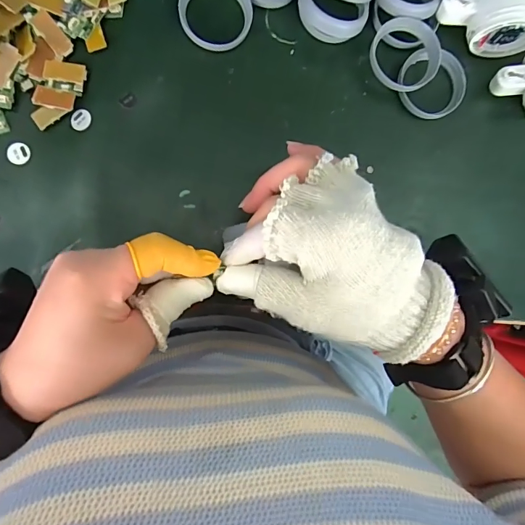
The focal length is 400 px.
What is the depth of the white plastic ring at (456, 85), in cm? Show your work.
Endpoints: (425, 49), (426, 119)
Physical size ~ 6.1 cm
Size in the image = sqrt((426 - 425)**2 + (119 - 49)**2) = 70 px
Depth = focal length * physical size / size in the image = 400 * 6.1 / 70 = 34.9 cm
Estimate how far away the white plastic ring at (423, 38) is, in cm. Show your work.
Endpoints: (405, 17), (405, 92)
Physical size ~ 6.4 cm
Size in the image = 92 - 17 = 75 px
Depth = focal length * physical size / size in the image = 400 * 6.4 / 75 = 34.1 cm
